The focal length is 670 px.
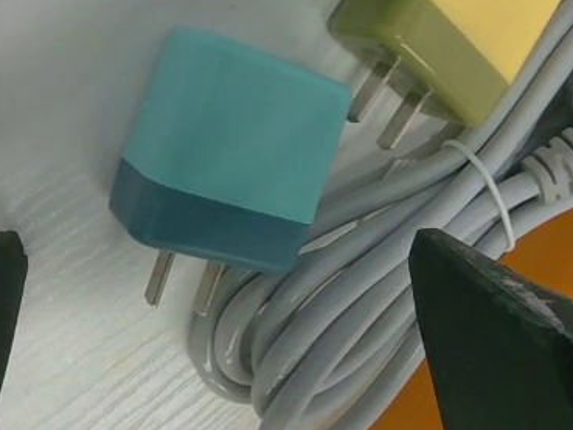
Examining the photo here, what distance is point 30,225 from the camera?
0.148 meters

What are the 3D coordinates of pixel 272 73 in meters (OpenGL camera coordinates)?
(-0.003, 0.029, -0.137)

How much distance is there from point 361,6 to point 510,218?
70 mm

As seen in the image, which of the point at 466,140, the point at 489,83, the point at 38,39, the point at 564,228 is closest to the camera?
the point at 38,39

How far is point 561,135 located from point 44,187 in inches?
5.31

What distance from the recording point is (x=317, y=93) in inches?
5.62

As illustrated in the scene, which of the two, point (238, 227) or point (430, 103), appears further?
point (430, 103)

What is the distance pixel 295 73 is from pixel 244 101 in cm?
1.3

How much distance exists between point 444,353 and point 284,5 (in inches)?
3.41

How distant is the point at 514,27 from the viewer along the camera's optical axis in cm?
16.1

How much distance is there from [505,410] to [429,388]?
0.333 feet

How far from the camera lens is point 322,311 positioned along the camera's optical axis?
16.6 cm

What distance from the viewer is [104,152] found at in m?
0.150

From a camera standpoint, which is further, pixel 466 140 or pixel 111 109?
pixel 466 140

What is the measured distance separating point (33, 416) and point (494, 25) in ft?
0.477

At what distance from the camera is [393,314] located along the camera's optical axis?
0.186 metres

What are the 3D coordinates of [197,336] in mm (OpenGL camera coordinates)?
(-23, -31, -175)

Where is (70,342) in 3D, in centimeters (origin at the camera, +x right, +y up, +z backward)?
(-5.3, -3.1, -16.2)

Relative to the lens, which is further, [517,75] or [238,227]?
[517,75]

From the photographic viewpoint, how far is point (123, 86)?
0.482 ft

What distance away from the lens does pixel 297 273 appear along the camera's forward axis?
0.552 feet

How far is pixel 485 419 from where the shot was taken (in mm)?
114

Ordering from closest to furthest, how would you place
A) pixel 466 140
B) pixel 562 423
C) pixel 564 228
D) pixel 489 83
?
pixel 562 423, pixel 489 83, pixel 466 140, pixel 564 228
